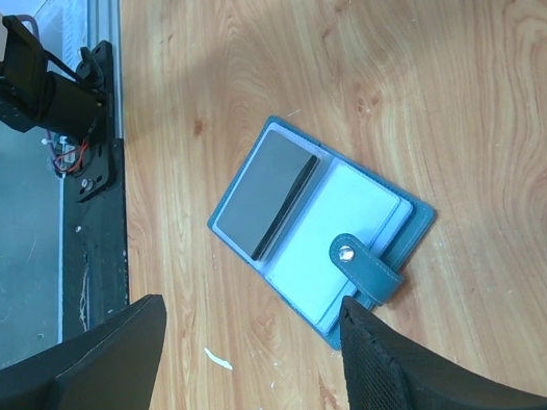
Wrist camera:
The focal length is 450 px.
From the lens, the dark grey card is about 325 millimeters away.
The longest measurement of the dark grey card is around 84 millimeters.
